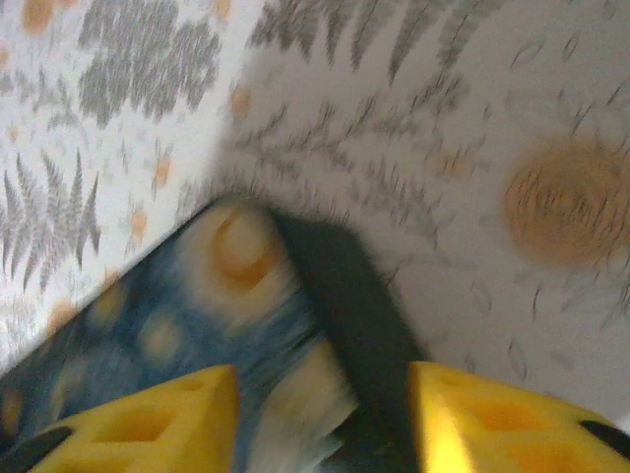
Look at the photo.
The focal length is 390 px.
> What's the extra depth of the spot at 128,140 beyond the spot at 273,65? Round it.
4cm
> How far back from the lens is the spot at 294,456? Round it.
9cm
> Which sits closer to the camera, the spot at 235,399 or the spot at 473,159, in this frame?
the spot at 235,399
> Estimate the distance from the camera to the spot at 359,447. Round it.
9cm
